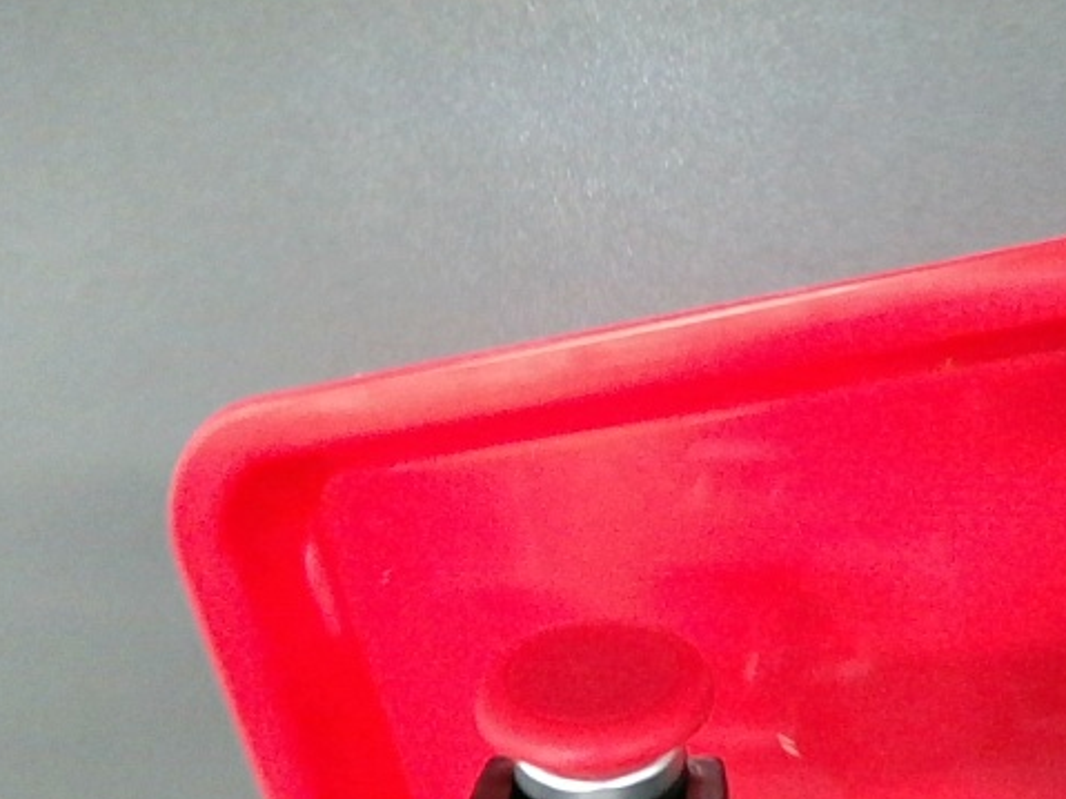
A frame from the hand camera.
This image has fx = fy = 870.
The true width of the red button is 3.8 cm.
